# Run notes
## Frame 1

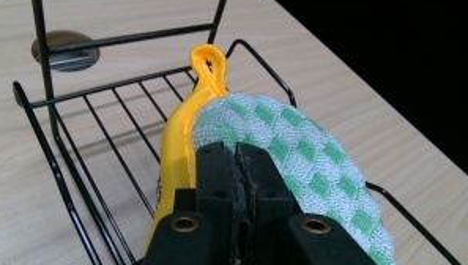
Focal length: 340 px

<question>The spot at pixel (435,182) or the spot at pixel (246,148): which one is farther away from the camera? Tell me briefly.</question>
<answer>The spot at pixel (435,182), I'd say.</answer>
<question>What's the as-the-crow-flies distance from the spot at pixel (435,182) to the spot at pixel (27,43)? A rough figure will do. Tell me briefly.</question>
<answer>It's about 13 inches.</answer>
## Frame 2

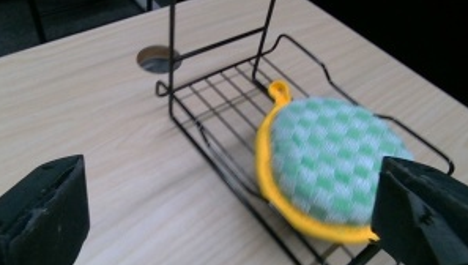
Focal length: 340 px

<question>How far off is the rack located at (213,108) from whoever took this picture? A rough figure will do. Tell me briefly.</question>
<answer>About 13 inches.</answer>
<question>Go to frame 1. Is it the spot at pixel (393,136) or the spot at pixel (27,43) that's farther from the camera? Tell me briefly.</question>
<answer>It's the spot at pixel (393,136).</answer>
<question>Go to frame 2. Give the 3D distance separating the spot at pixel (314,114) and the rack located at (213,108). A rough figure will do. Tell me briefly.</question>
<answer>Roughly 4 inches.</answer>
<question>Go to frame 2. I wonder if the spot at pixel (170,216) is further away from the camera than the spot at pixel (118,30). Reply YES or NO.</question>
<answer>NO.</answer>
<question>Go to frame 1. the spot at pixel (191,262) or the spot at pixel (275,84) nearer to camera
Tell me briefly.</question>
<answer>The spot at pixel (191,262) is the nearer one.</answer>
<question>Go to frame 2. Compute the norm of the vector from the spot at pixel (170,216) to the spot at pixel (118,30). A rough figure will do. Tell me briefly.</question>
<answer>10 inches</answer>
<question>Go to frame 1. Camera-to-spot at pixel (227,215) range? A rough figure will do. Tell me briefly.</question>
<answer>Somewhere near 3 inches.</answer>
